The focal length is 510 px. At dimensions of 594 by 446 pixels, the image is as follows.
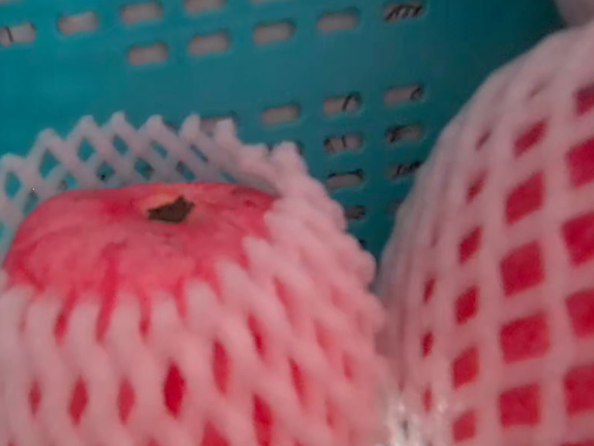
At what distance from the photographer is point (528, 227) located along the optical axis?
86mm

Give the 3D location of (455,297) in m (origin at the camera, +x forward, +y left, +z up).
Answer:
(0.093, -0.024, -0.011)

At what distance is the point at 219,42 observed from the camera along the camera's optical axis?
123mm

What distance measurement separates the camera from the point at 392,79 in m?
0.135

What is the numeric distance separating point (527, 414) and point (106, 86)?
0.102m

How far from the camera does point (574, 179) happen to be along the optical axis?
0.273ft

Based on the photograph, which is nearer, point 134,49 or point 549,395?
point 549,395

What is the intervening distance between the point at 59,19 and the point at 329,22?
2.54 inches

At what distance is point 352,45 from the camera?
0.130 metres

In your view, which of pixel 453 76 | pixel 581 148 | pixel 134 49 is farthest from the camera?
pixel 453 76

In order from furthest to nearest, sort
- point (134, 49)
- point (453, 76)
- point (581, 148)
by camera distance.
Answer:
1. point (453, 76)
2. point (134, 49)
3. point (581, 148)

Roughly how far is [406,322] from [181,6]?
0.081m

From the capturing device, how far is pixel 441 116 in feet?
0.462

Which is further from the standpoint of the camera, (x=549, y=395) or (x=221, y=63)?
(x=221, y=63)

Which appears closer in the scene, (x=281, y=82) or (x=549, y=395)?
(x=549, y=395)

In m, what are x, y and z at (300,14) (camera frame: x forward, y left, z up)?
(0.125, 0.001, 0.046)

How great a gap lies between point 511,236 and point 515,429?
0.027 meters

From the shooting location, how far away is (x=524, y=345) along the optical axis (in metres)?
0.086

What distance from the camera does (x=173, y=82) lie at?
0.121m

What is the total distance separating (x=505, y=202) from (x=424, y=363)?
0.094 ft

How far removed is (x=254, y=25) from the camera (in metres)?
0.123

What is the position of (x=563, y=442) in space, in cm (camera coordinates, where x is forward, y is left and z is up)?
(8.5, -3.6, -2.9)

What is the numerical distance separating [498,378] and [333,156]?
65 mm
